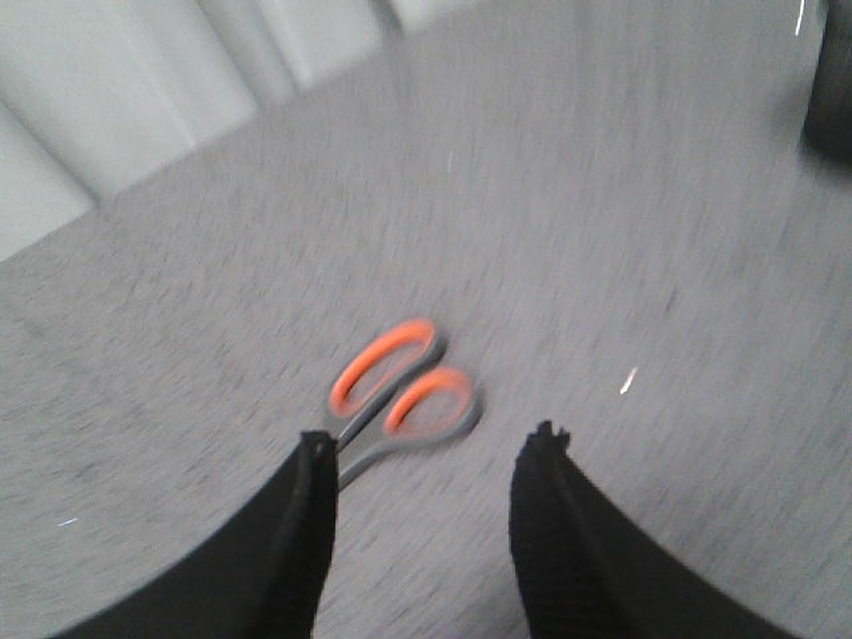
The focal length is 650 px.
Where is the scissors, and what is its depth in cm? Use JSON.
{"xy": [368, 425], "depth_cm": 33.7}
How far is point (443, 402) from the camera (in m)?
0.332
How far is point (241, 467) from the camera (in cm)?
33.7
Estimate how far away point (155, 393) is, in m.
0.383
